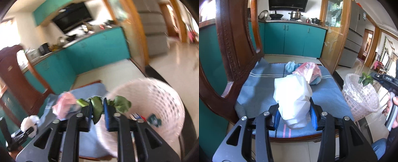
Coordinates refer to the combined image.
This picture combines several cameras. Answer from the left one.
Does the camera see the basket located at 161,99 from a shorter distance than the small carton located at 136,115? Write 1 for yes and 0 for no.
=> 1
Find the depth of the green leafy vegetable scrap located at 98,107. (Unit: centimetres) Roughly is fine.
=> around 10 cm
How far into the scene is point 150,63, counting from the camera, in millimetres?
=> around 1182 mm
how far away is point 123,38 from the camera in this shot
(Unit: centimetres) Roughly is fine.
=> around 130 cm
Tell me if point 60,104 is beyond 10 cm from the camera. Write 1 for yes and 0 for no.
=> 1
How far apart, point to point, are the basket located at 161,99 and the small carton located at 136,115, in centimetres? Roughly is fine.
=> around 15 cm
